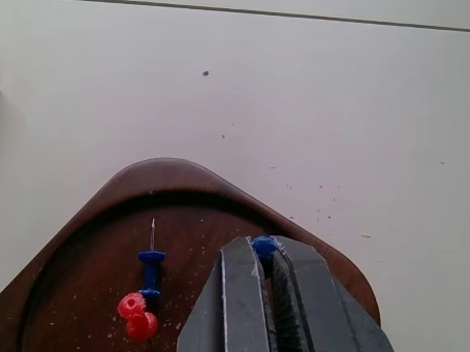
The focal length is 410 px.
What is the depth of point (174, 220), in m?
0.13
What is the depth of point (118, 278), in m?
0.12
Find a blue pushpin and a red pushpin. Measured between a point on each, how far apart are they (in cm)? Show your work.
Blue pushpin: pixel (152, 257), depth ≈ 12.6 cm
Red pushpin: pixel (143, 324), depth ≈ 11.1 cm
Difference in the image plane ≈ 1.7 cm
Depth difference = 12.6 − 11.1 = 1.5 cm
Straight-line distance = √(difference in the image plane² + depth difference²) = √(1.7² + 1.5²) = 2.3 cm
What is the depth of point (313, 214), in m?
0.14
